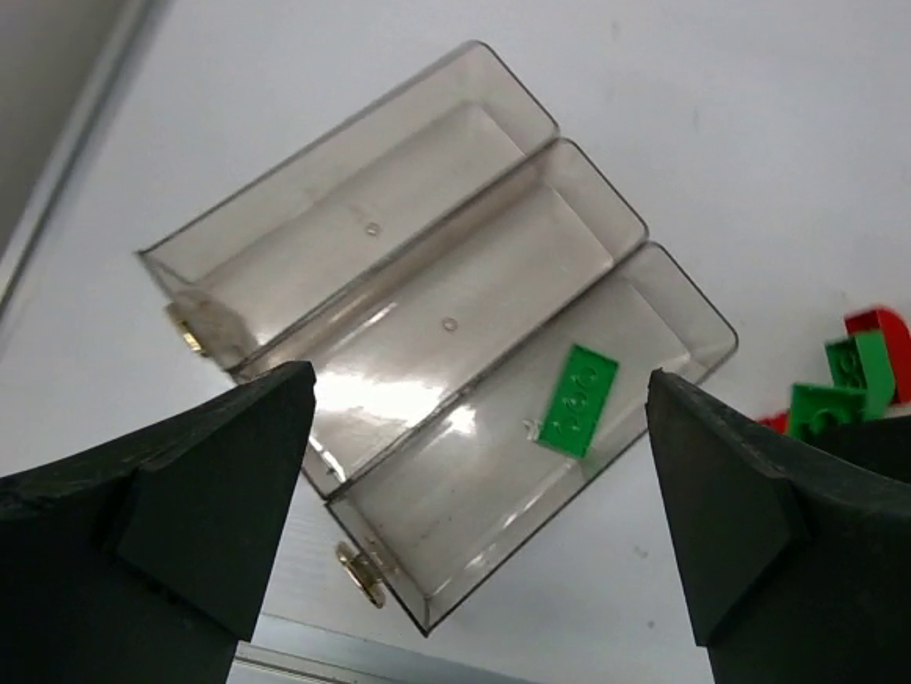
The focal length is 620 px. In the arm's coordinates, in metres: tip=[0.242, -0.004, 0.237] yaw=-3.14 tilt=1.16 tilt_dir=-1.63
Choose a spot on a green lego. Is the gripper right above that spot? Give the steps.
Green lego: pixel (584, 386)
Going straight down, the gripper lands at: (436, 444)
Offset right in the image ≈ 0.087 m
Offset up in the image ≈ 0.035 m
Image right, in the arm's axes = (cos(yaw), sin(yaw)) = (cos(-3.14), sin(-3.14)) = (-1.000, -0.002)
Image up, in the arm's axes = (-sin(yaw), cos(yaw)) = (0.002, -1.000)
Move = offset right × image right + offset up × image up = 0.087 × (-1.000, -0.002) + 0.035 × (0.002, -1.000) = (-0.087, -0.035) m
New position = tip + move = (0.242, -0.004) + (-0.087, -0.035) = (0.155, -0.039) m
Distance to move = √((-0.087)² + (-0.035)²) = 0.094 m
Lined up (within 0.02 m)? 0.094 ≥ 0.02, so no
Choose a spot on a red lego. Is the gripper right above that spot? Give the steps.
Red lego: pixel (883, 319)
Going straight down, the gripper lands at: (436, 444)
Offset right in the image ≈ 0.276 m
Offset up in the image ≈ 0.080 m
Image right, in the arm's axes = (cos(yaw), sin(yaw)) = (cos(-3.14), sin(-3.14)) = (-1.000, -0.002)
Image up, in the arm's axes = (-sin(yaw), cos(yaw)) = (0.002, -1.000)
Move = offset right × image right + offset up × image up = 0.276 × (-1.000, -0.002) + 0.080 × (0.002, -1.000) = (-0.276, -0.081) m
New position = tip + move = (0.242, -0.004) + (-0.276, -0.081) = (-0.034, -0.085) m
Distance to move = √((-0.276)² + (-0.081)²) = 0.288 m
Lined up (within 0.02 m)? 0.288 ≥ 0.02, so no
